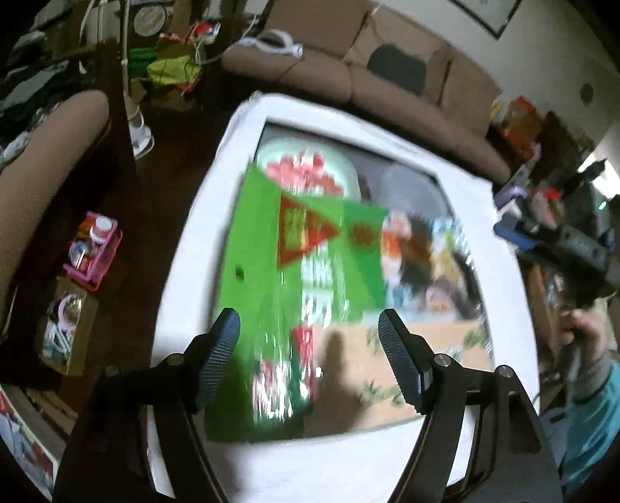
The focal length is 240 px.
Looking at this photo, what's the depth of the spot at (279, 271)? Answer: From where the picture was taken, the spot at (279, 271) is about 6.9 inches away.
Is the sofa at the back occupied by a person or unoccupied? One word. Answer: Unoccupied
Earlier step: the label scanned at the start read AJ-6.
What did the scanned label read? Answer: The scanned label read AJ-6.
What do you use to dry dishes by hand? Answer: A tea towel
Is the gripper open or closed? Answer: The gripper is open.
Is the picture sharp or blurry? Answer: Rather blurry
